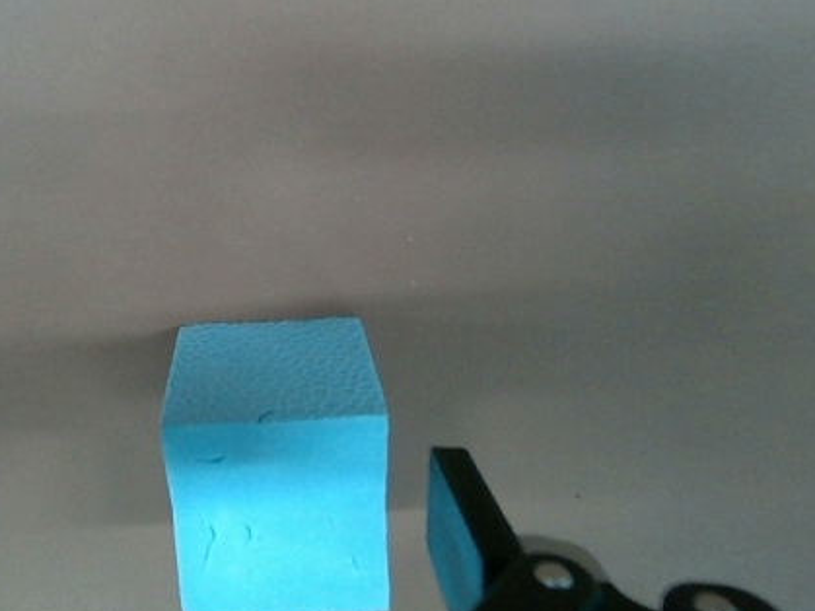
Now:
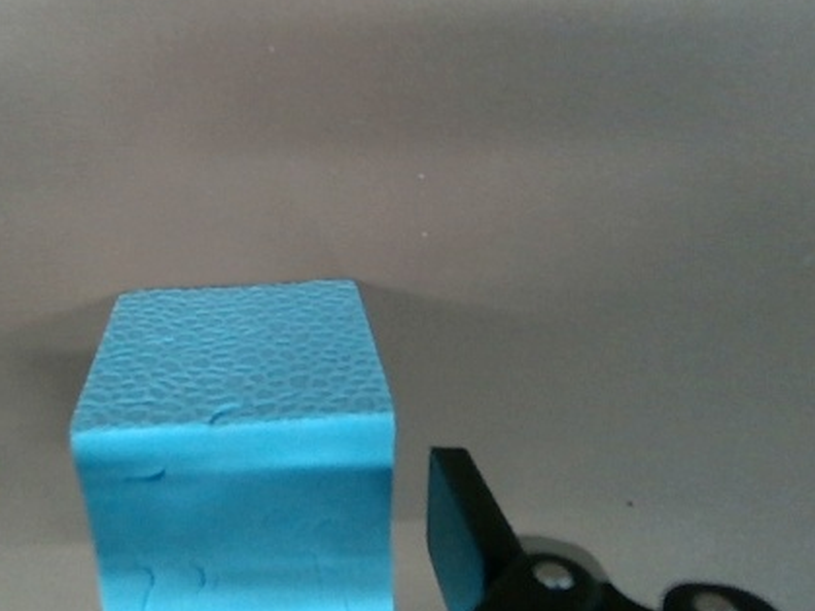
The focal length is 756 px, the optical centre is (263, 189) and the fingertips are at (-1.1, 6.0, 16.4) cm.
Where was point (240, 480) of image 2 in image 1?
[278, 463]
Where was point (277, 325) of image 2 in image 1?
[302, 352]
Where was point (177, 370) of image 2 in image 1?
[231, 384]
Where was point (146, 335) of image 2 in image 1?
[205, 358]
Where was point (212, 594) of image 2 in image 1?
[256, 547]
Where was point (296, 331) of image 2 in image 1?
[317, 356]
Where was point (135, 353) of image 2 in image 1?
[198, 371]
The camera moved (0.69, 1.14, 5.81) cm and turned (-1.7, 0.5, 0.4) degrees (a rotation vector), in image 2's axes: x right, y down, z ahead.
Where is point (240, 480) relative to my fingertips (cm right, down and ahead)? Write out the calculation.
In image 1: (278, 463)
Lens distortion: small
Without the rotation = (278, 463) rotated by (1.7, -0.5, -0.4) degrees = (273, 438)
Parallax in y = 438 - 480 = -42 px
Pixels from centre = 438 - 189 = 249 px
Depth = (focal length * move down - pixels from centre * move ahead) / parallax = (756 * 1.14 - 249 * 5.81) / (-42) = (861.84 - 1446.69) / (-42) = -584.85 / (-42) = 13.9 cm
Right of the camera = (x - centre x) * depth / focal length = (240 - 263) * 13.9 / 756 = -0.4 cm
Down from the camera = (y - centre y) * depth / focal length = (480 - 189) * 13.9 / 756 = 5.4 cm
From the fingertips = (right, down, depth) - fingertips = (-0.4, 5.4, 13.9) - (-1.1, 6.0, 16.4) = (0.7, -0.6, -2.5) cm
Between the fingers? yes
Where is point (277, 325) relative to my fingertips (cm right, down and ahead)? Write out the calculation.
In image 1: (302, 352)
Lens distortion: small
Without the rotation = (302, 352) rotated by (1.7, -0.5, -0.4) degrees = (296, 328)
Parallax in x = 296 - 277 = 19 px
Pixels from centre = 296 - 263 = 33 px
Depth = (focal length * move right - pixels from centre * move ahead) / parallax = (756 * 0.69 - 33 * 5.81) / 19 = (521.64 - 191.73) / 19 = 329.91 / 19 = 17.4 cm
Right of the camera = (x - centre x) * depth / focal length = (277 - 263) * 17.4 / 756 = 0.3 cm
Down from the camera = (y - centre y) * depth / focal length = (325 - 189) * 17.4 / 756 = 3.1 cm
From the fingertips = (right, down, depth) - fingertips = (0.3, 3.1, 17.4) - (-1.1, 6.0, 16.4) = (1.4, -2.9, 1.0) cm
Between the fingers? no
